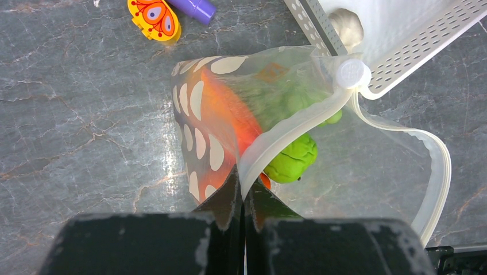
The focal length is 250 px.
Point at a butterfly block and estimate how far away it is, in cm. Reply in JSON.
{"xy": [154, 19], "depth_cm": 28.0}
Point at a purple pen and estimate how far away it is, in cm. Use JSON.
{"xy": [203, 14], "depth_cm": 29.3}
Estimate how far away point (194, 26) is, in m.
0.317
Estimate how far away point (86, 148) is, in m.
0.325
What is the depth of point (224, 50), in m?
0.329
